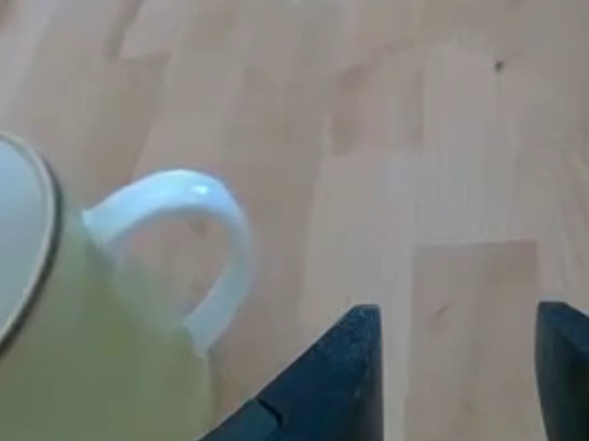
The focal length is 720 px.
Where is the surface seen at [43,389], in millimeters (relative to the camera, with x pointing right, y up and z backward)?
(-62, -42, -190)

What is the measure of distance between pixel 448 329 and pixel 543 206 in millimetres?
63

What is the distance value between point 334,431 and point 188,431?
206 mm

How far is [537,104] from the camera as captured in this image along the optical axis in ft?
0.979

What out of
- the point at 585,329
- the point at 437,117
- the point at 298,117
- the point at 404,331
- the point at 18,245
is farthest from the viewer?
the point at 298,117

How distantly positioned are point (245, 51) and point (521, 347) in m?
0.217

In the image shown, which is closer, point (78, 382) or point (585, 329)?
point (585, 329)

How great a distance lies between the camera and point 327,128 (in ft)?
1.091

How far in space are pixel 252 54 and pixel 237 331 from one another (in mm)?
157

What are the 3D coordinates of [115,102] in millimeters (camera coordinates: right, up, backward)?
(-94, 63, -394)

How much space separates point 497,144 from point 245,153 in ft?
0.387

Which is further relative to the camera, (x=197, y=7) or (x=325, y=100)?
(x=197, y=7)

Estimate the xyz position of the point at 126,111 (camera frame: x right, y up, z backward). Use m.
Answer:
(-0.086, 0.058, -0.387)

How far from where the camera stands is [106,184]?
0.362m

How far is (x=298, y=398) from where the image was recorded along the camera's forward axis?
76 mm

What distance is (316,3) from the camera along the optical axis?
383 millimetres

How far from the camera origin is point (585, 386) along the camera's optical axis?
0.082 meters

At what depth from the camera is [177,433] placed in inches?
10.04

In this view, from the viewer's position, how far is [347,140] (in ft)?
1.064

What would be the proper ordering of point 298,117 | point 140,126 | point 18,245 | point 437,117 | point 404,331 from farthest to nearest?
point 140,126
point 298,117
point 437,117
point 404,331
point 18,245

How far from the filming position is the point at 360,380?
8.0 cm

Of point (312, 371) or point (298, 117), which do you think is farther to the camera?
point (298, 117)

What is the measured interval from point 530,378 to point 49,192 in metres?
0.164
